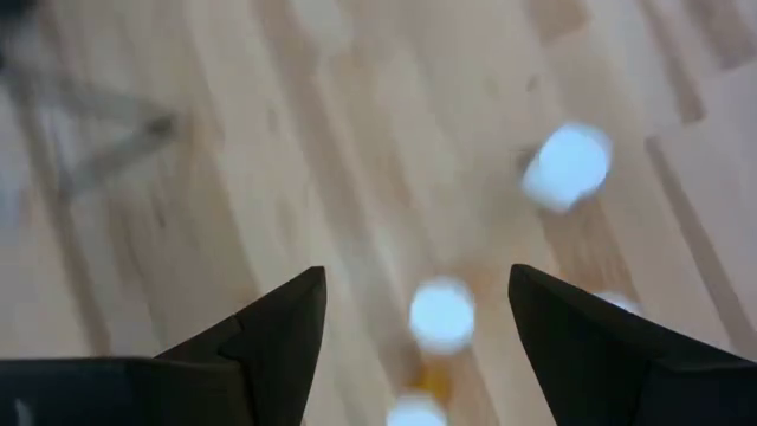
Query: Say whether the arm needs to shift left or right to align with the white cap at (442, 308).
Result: Right!
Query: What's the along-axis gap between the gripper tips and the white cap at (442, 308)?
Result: Around 12.3 centimetres forward.
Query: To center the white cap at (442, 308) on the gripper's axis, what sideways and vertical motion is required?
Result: Shift 3.0 centimetres right and 8.9 centimetres down.
